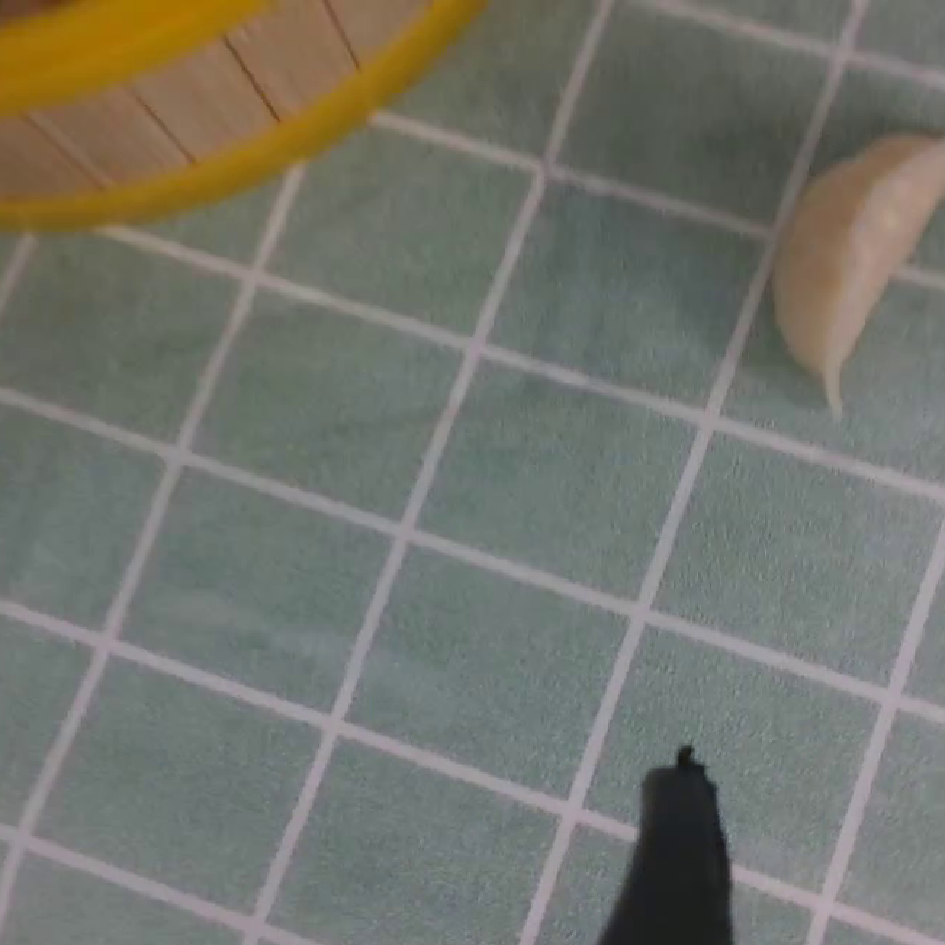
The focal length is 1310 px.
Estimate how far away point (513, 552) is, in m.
0.252
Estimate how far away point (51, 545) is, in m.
0.262
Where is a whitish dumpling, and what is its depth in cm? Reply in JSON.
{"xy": [871, 201], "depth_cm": 23.0}
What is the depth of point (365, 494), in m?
0.257
